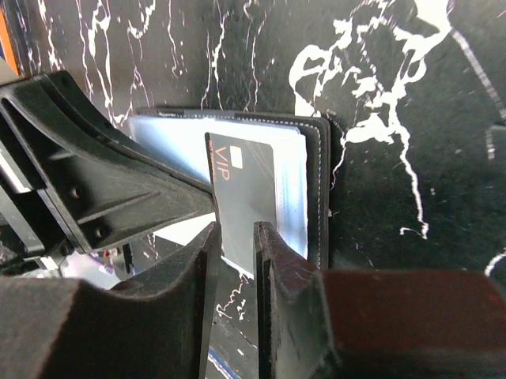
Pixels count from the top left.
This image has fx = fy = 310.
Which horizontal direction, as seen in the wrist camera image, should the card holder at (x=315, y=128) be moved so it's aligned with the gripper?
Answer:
left
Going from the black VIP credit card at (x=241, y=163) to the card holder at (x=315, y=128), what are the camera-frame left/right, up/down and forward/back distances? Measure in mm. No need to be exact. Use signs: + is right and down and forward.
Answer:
(32, -12, -34)
